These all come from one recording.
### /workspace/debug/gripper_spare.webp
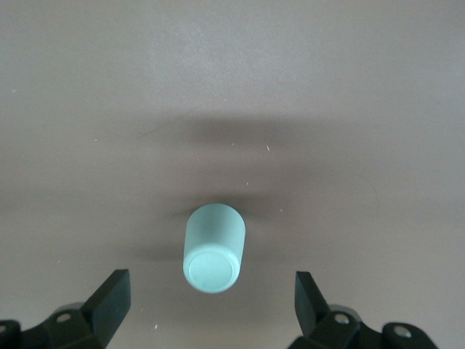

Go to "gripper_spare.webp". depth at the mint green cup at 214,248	27 cm.
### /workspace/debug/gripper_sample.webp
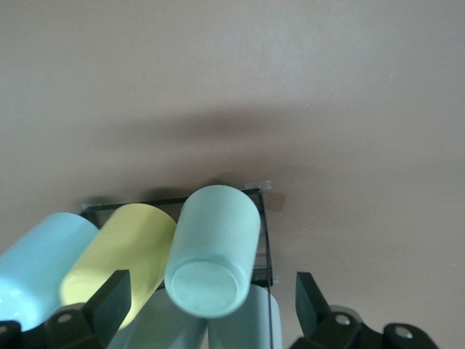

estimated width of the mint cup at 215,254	6 cm.
